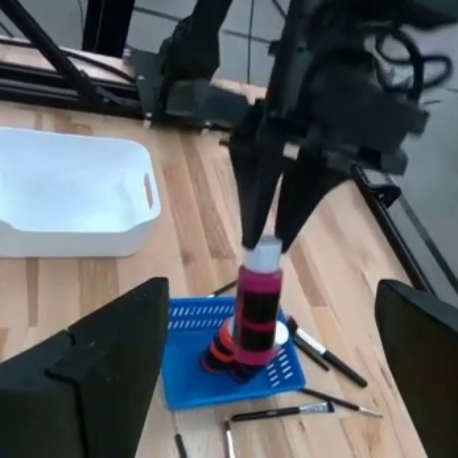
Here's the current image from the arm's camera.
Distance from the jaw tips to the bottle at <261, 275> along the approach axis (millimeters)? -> approx. 177 mm
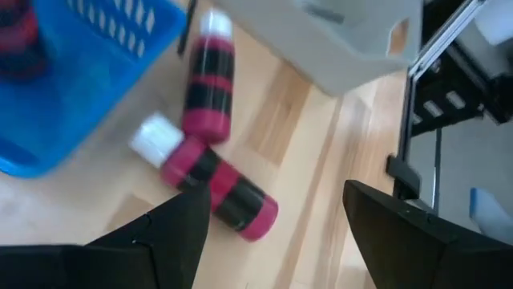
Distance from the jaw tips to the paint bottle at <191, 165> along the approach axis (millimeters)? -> approx. 41 mm
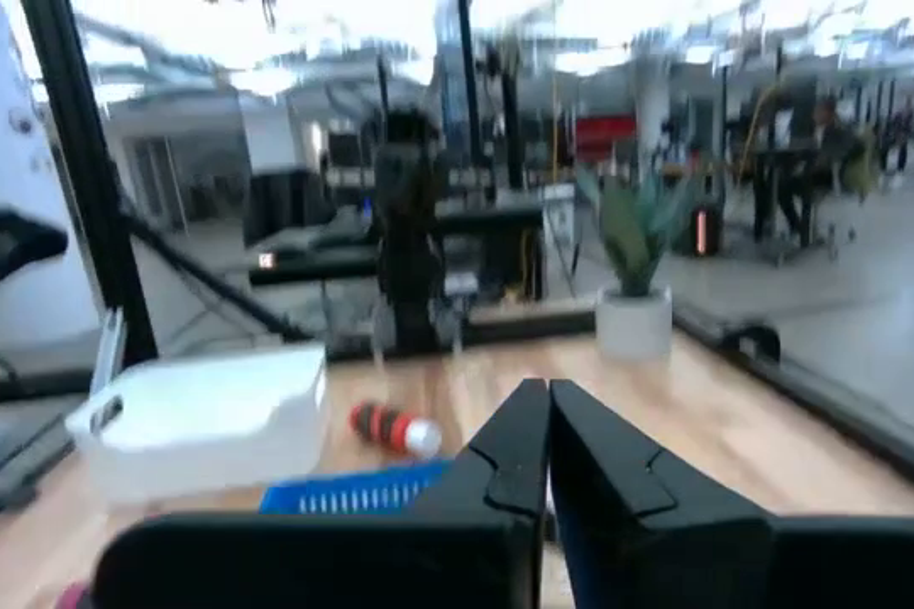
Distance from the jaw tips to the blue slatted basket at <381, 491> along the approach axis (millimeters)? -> approx. 215 mm
